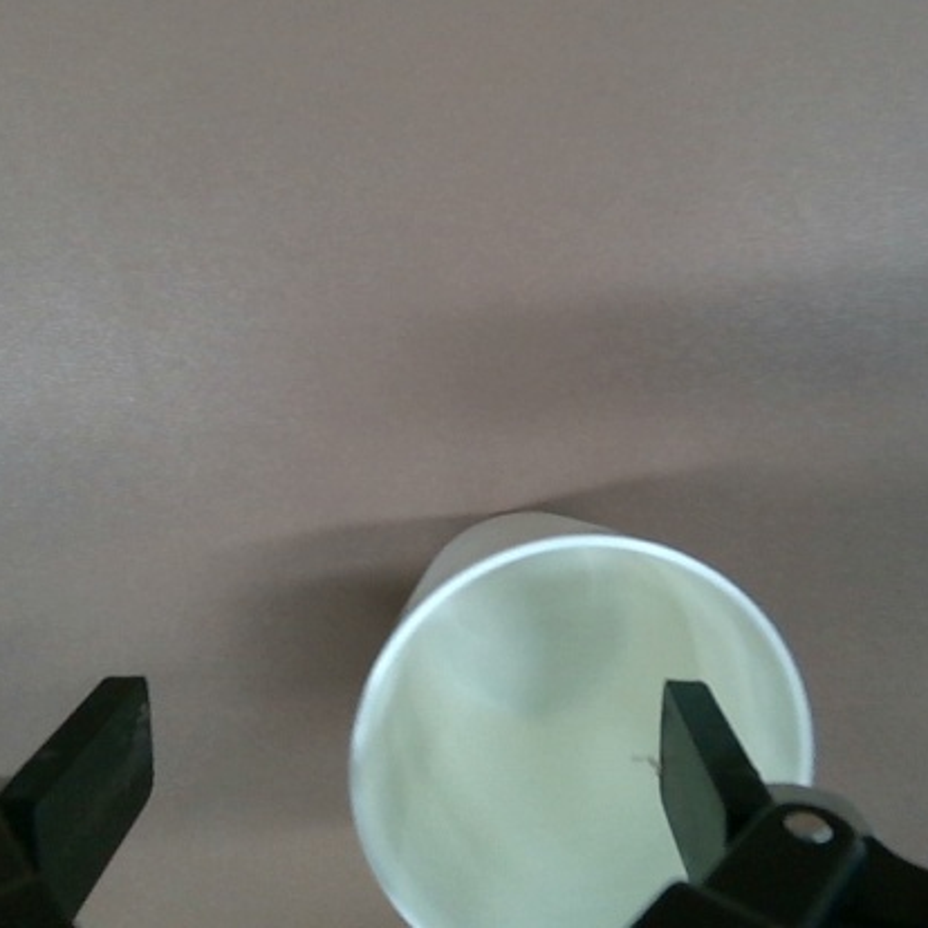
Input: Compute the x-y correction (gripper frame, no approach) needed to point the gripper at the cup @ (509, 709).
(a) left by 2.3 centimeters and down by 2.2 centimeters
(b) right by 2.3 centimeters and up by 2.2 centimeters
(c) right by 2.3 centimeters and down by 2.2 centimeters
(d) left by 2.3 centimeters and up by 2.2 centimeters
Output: c
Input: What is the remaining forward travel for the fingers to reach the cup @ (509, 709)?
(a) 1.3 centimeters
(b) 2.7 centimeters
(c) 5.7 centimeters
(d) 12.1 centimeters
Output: c
